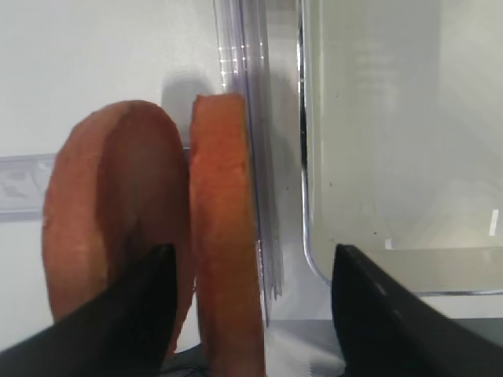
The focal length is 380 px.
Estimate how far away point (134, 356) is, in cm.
8.3
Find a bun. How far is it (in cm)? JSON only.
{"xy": [224, 236], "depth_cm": 9.4}
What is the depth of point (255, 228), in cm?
9.7
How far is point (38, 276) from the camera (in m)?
0.218
